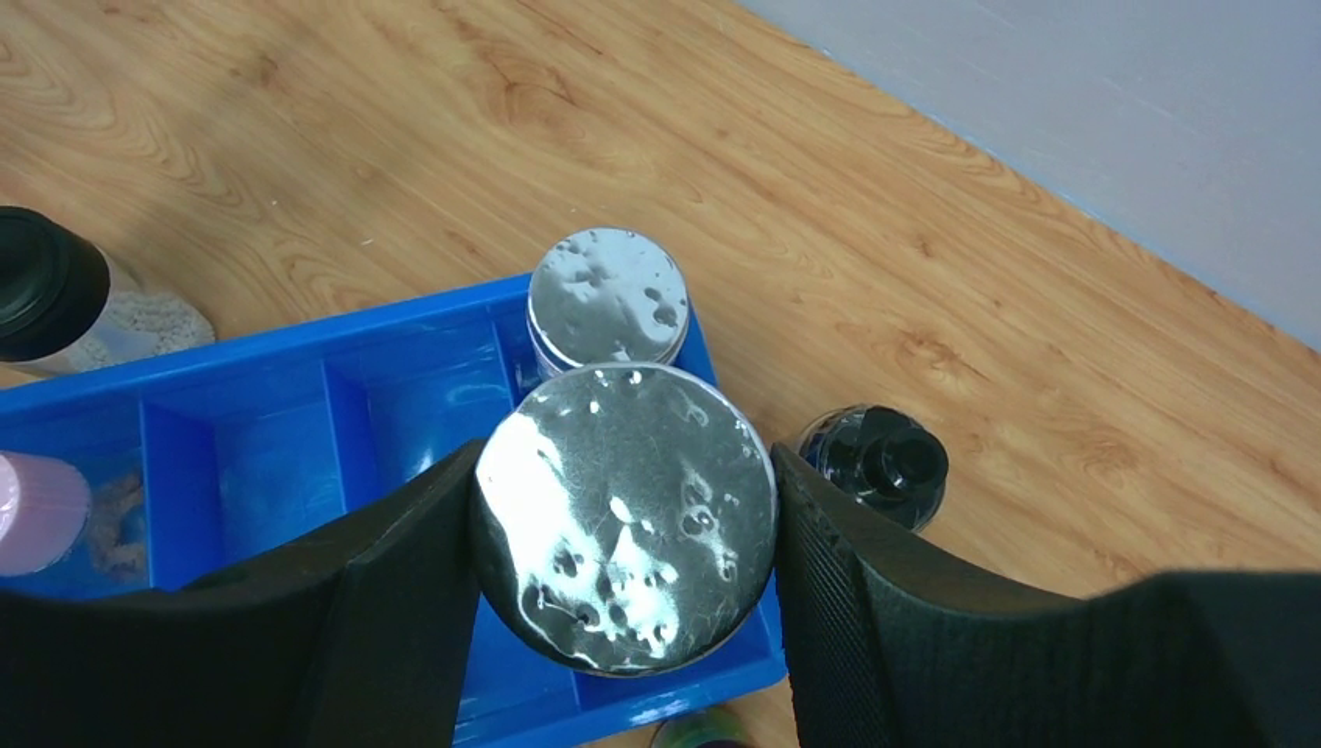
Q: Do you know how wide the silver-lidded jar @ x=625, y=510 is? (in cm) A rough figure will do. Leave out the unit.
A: 6
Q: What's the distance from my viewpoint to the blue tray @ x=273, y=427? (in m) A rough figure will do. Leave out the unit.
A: 0.36
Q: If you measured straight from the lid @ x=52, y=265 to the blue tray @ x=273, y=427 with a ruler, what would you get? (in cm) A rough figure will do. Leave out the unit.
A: 12
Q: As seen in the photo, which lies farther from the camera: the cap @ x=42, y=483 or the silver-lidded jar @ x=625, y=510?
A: cap
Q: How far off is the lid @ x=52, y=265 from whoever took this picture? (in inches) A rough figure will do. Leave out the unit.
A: 11
